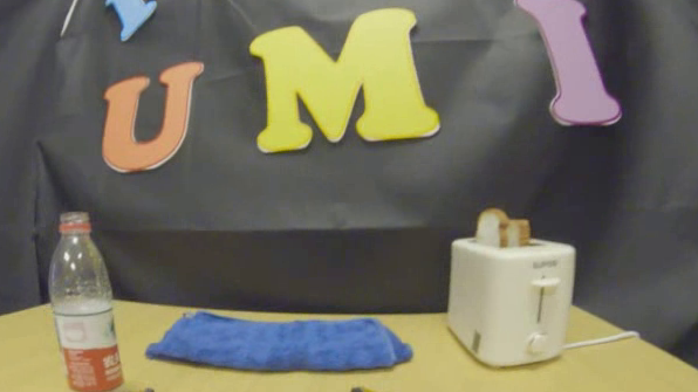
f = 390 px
In camera coordinates, point (364, 75) has a depth of 26.6in.
In camera coordinates, point (26, 373) has a depth of 10.9in.
In camera coordinates, point (432, 75) has a depth of 25.1in.
In camera coordinates, point (485, 346) has a depth of 15.8in.
In camera coordinates, point (517, 69) has a depth of 22.9in.
